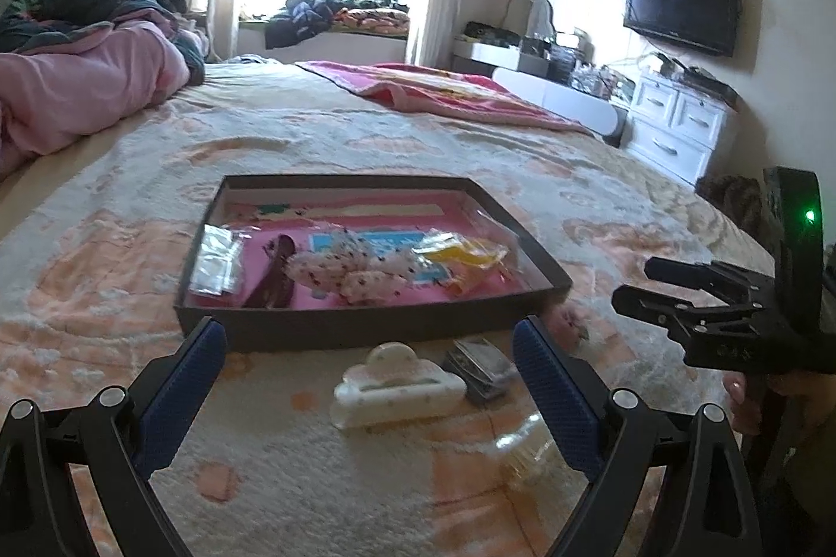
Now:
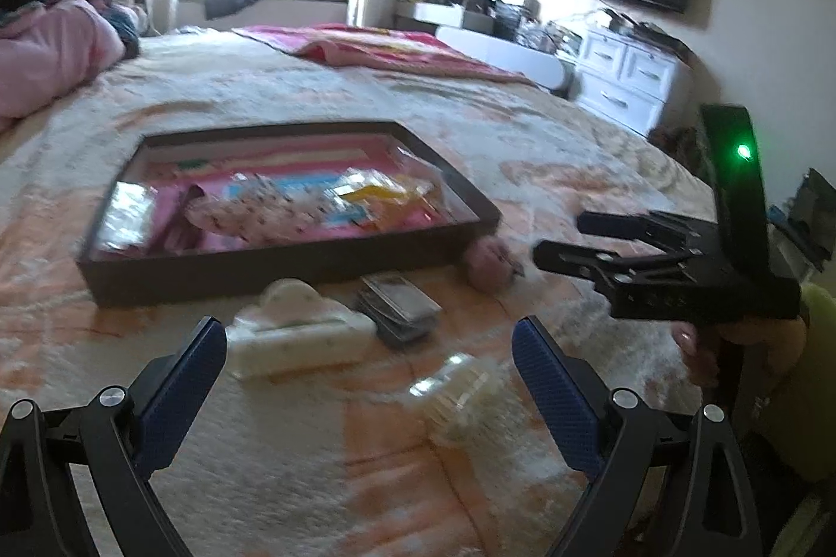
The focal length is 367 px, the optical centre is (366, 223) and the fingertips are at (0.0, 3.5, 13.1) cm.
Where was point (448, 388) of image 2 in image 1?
[528, 441]
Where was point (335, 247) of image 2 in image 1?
[428, 310]
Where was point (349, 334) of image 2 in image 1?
[445, 393]
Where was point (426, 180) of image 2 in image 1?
[503, 245]
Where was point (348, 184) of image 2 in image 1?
[431, 244]
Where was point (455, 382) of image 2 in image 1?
[533, 436]
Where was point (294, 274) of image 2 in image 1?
[396, 336]
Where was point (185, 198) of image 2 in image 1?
[277, 248]
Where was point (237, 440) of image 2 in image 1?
[339, 484]
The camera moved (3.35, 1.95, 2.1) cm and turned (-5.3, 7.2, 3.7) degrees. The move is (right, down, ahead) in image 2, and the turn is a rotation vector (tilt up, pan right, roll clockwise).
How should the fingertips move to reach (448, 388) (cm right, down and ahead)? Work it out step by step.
Match in image 1: (528, 441)
Lens distortion: too large to triangulate
Depth ≈ 15.0 cm
Right of the camera ≈ 3.7 cm
Down from the camera ≈ 7.4 cm
From the fingertips = (right, down, depth) - fingertips = (3.7, 7.4, 15.0) - (0.0, 3.5, 13.1) = (3.7, 3.9, 1.9) cm
Between the fingers? no
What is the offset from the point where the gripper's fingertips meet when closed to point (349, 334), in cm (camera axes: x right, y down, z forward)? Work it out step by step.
Match in image 1: (445, 393)
Lens distortion: too large to triangulate
Depth ≈ 17.6 cm
Right of the camera ≈ -0.8 cm
Down from the camera ≈ 5.5 cm
From the fingertips = (right, down, depth) - fingertips = (-0.8, 5.5, 17.6) - (0.0, 3.5, 13.1) = (-0.8, 2.0, 4.5) cm
Between the fingers? no
